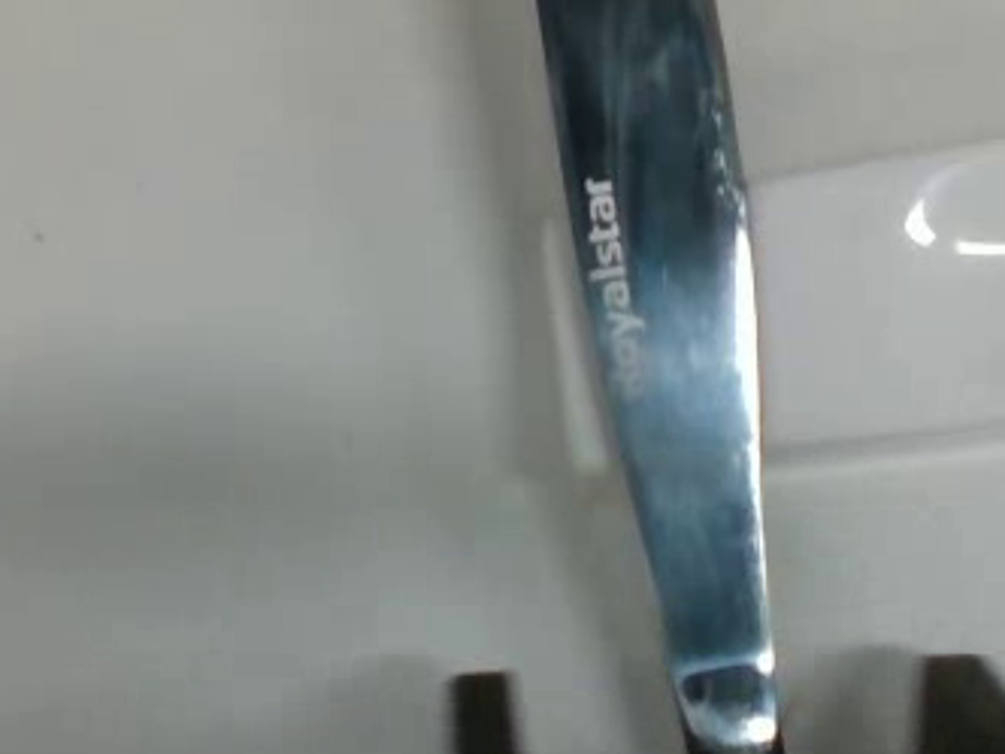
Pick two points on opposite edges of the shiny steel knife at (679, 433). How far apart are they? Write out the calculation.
Physical span: about 1.6 cm
Edge pixels: (615, 444), (759, 421)
Apparent span = sqrt((759 - 615)^2 + (444 - 421)^2) = 146 px
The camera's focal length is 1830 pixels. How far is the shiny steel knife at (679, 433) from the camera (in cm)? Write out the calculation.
Distance from the camera = focal length * physical span / apparent span = 1830 * 1.6 / 146 = 20.1 cm
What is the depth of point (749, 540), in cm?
20.8
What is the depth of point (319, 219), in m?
0.23
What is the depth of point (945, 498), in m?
0.21
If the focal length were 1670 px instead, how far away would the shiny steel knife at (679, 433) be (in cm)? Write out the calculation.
Distance from the camera = focal length * physical span / apparent span = 1670 * 1.6 / 146 = 18.3 cm
